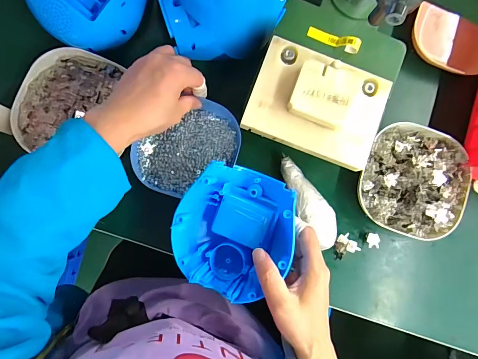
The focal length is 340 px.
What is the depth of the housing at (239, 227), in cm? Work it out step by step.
Endpoints: (235, 165), (234, 304)
Real span ≈ 15.3 cm
Apparent span = √((235 - 234)² + (304 - 165)²) = 139 px
Distance from the camera = focal length · real span / apparent span = 340 · 15.3 / 139 = 37.4 cm
